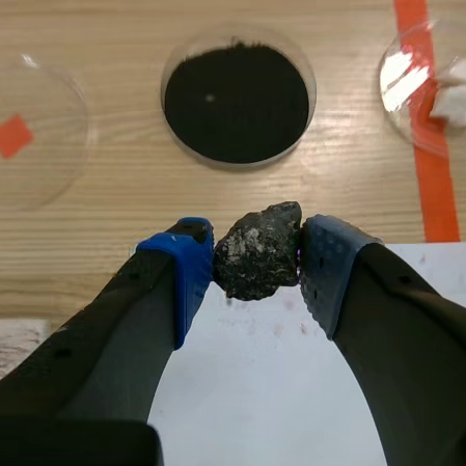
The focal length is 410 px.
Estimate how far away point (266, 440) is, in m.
0.207
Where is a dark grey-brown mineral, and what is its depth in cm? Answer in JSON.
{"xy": [254, 261], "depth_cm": 12.7}
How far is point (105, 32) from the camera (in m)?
0.249
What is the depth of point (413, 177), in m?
0.235
